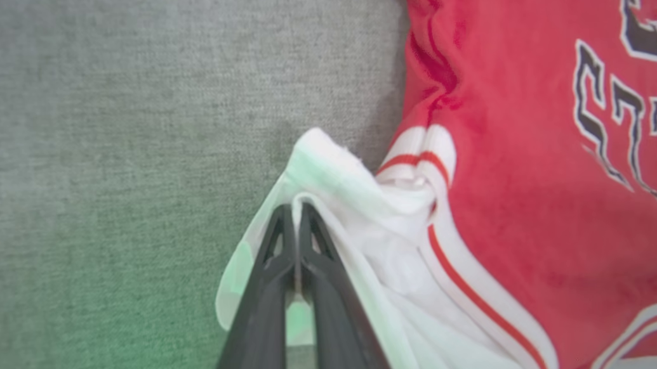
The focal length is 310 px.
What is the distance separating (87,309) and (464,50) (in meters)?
0.156

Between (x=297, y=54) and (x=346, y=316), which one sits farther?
(x=297, y=54)

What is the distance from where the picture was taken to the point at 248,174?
9.9 cm

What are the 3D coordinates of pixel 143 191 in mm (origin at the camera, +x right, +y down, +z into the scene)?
(-57, 2, 90)

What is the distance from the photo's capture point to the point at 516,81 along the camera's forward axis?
0.130 m

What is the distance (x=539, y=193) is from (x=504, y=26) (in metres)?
0.070

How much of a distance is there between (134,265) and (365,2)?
0.389 ft

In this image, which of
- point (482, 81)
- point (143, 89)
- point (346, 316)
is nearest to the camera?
point (346, 316)

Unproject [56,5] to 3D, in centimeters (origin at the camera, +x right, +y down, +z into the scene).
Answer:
(-8.4, -5.5, 8.2)

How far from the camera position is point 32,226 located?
0.266 ft

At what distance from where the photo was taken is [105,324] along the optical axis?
89 millimetres

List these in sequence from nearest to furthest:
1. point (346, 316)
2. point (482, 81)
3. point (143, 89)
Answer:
point (346, 316)
point (143, 89)
point (482, 81)

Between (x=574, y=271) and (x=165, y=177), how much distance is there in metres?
0.168

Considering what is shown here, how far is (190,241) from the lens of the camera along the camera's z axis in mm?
95

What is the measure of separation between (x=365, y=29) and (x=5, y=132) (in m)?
0.120

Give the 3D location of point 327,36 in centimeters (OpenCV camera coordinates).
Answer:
(0.0, -5.2, 10.6)

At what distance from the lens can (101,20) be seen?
0.280 feet

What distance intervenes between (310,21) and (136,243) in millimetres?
92

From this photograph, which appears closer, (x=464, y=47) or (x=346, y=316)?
(x=346, y=316)

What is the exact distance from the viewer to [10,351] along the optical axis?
8.2cm

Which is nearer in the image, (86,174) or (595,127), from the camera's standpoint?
(86,174)

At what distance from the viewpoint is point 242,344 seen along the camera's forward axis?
2.22 inches

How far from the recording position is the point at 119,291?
0.294 ft
